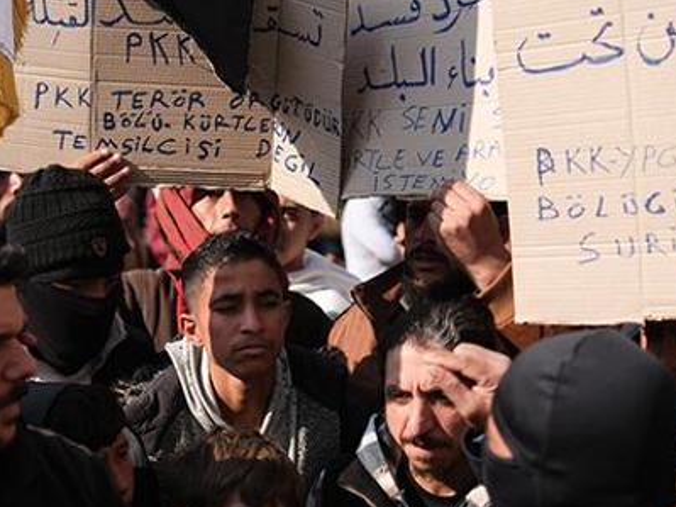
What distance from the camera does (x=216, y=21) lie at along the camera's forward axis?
489 centimetres

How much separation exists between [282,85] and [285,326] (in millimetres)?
678

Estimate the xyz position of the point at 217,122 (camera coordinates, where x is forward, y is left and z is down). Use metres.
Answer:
(5.02, 0.33, -0.36)

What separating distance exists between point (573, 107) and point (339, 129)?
0.96m

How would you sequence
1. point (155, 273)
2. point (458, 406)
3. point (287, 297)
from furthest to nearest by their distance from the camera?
point (155, 273)
point (287, 297)
point (458, 406)

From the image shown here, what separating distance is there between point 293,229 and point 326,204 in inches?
61.4

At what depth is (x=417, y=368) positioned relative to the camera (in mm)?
4228

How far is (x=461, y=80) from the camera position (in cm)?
480

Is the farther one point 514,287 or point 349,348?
point 349,348

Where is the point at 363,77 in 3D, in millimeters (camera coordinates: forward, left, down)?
(5060, -70, -488)

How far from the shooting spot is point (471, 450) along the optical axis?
13.3 feet

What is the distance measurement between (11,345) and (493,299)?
180cm

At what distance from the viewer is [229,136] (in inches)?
198

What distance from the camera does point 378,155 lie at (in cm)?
497

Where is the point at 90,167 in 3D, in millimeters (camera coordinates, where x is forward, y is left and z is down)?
(4890, 663, -232)

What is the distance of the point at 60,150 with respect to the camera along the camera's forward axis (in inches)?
197

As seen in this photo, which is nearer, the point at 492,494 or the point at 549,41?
the point at 492,494

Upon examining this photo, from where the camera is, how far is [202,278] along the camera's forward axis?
15.8 ft

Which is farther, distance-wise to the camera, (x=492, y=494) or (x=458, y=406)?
(x=458, y=406)

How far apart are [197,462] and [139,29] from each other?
4.40ft

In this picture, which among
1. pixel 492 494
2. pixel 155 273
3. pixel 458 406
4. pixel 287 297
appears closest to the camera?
pixel 492 494

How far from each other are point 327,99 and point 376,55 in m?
0.20

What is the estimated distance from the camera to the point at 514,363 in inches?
118
